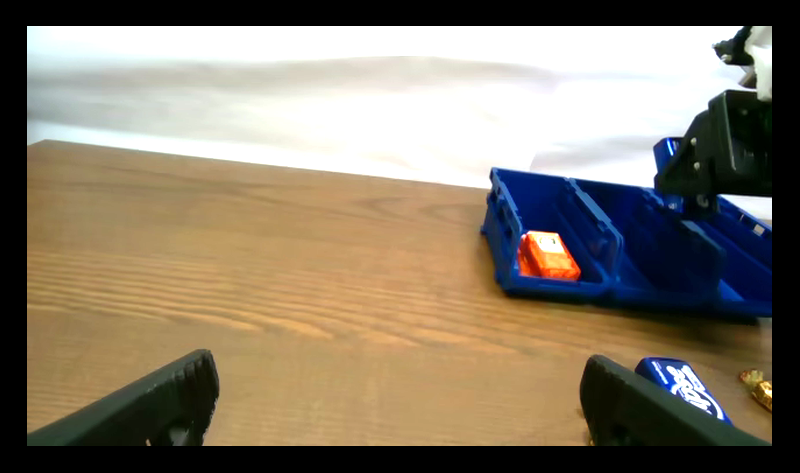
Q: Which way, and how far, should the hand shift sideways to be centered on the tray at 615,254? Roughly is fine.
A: 0.20 m to the right to line up with the tray at 615,254.
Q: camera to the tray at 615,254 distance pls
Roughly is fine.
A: 0.36 m from the camera.
